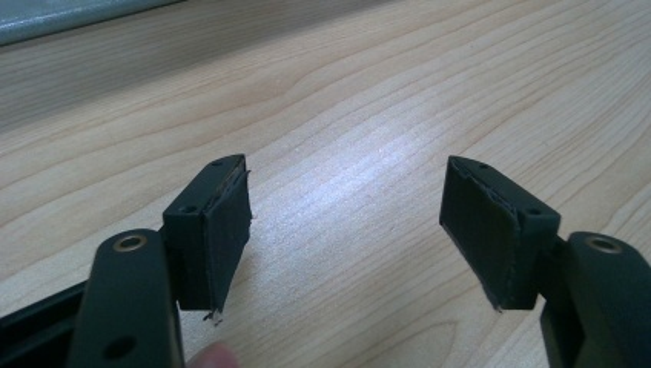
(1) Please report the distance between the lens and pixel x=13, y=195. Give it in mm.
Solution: 118 mm
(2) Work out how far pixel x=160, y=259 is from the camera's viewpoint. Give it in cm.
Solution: 6.4 cm
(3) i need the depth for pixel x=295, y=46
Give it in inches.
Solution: 6.8 in
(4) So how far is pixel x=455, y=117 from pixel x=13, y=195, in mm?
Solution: 190 mm
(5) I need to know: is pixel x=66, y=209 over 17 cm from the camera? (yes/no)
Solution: No
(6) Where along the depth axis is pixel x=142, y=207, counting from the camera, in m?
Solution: 0.124 m
